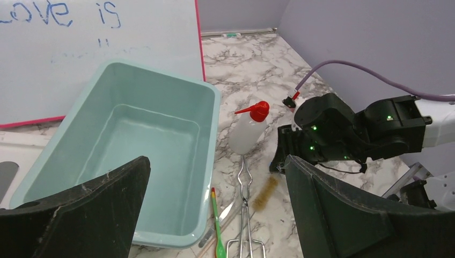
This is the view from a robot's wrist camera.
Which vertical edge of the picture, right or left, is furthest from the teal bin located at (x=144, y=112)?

right

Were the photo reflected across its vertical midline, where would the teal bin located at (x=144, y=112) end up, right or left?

right

